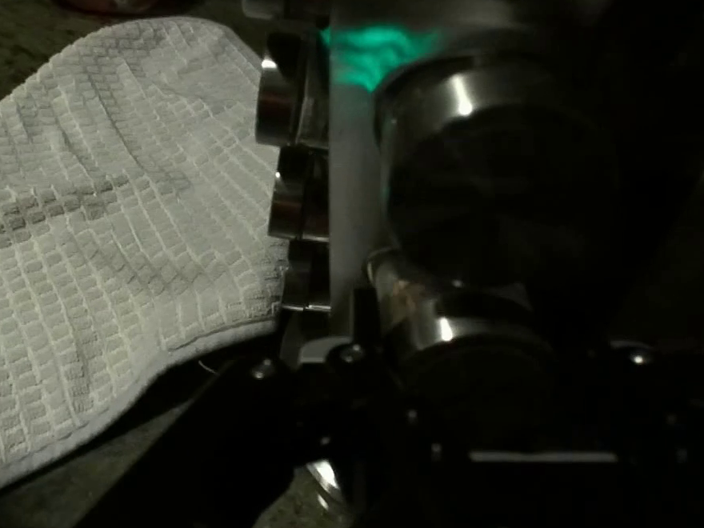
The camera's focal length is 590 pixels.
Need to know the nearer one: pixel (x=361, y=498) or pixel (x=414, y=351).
Out of pixel (x=361, y=498) and pixel (x=414, y=351), closest to the camera is pixel (x=361, y=498).
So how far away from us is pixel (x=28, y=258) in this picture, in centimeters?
Pixel (x=28, y=258) lies at roughly 41.2 cm from the camera.
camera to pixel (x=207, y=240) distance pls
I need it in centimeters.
The estimated depth of pixel (x=207, y=240) from the camera is 39.4 cm.
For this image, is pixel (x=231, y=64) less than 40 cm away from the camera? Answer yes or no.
No
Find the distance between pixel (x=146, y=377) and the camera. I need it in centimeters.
The camera sees pixel (x=146, y=377) at a depth of 32.6 cm.
